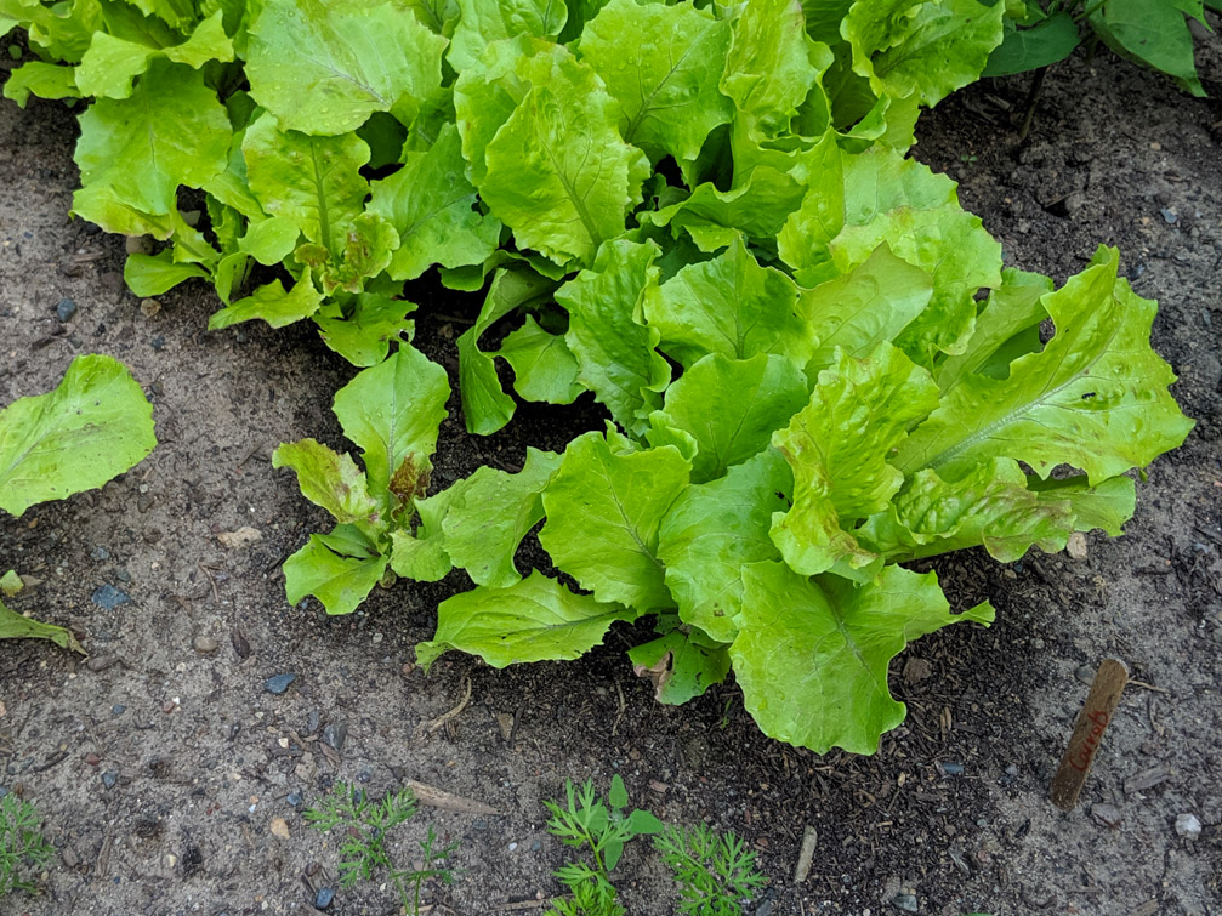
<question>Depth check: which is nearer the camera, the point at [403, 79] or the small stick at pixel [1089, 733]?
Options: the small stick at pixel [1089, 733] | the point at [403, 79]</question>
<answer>the small stick at pixel [1089, 733]</answer>
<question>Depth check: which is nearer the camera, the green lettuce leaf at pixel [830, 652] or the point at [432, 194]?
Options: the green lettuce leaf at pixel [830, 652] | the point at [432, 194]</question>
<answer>the green lettuce leaf at pixel [830, 652]</answer>
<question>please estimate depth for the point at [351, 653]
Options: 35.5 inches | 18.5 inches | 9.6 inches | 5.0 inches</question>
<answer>35.5 inches</answer>
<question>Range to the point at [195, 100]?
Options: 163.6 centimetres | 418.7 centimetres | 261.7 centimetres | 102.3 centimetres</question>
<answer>102.3 centimetres</answer>
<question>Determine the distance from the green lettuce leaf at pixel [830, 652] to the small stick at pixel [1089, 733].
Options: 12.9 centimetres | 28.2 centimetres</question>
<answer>12.9 centimetres</answer>
